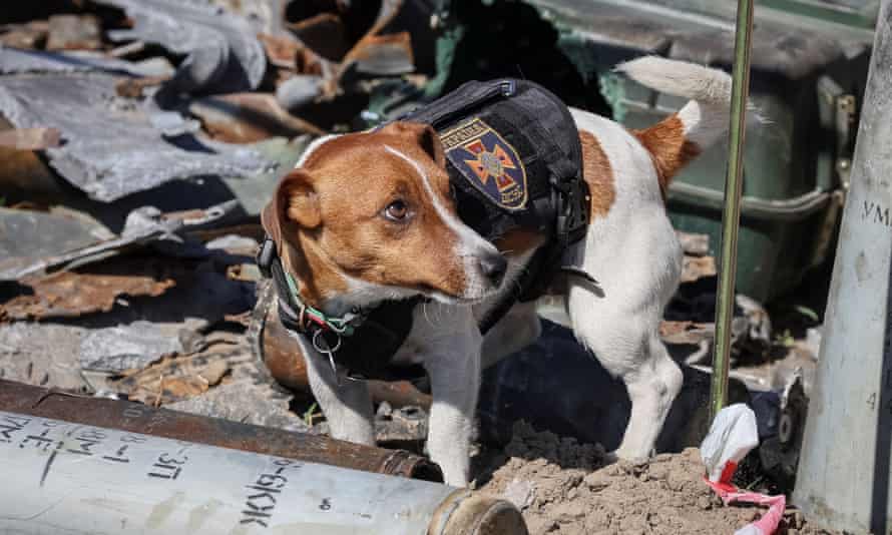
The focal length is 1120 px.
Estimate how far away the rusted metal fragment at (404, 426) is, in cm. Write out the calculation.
Edge pixels: (375, 426), (426, 426)
Actual span ≈ 18.5 cm
Span in the image = 426 - 375 = 51 px
Distance from the camera = focal length * actual span / span in the image = 1120 * 18.5 / 51 = 406.3 cm
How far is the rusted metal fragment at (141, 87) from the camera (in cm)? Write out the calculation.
Edge pixels: (115, 84), (166, 81)
Actual span ≈ 30.7 cm
Span in the image = sqrt((166 - 115)^2 + (84 - 81)^2) = 51 px
Distance from the camera = focal length * actual span / span in the image = 1120 * 30.7 / 51 = 674.2 cm
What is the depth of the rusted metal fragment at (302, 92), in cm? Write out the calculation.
Edge pixels: (277, 101), (322, 78)
Actual span ≈ 32.3 cm
Span in the image = sqrt((322 - 277)^2 + (101 - 78)^2) = 51 px
Distance from the camera = focal length * actual span / span in the image = 1120 * 32.3 / 51 = 709.3 cm
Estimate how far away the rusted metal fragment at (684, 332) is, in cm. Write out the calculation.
Edge pixels: (659, 331), (714, 332)
Actual span ≈ 23.9 cm
Span in the image = sqrt((714 - 659)^2 + (332 - 331)^2) = 55 px
Distance from the camera = focal length * actual span / span in the image = 1120 * 23.9 / 55 = 486.7 cm
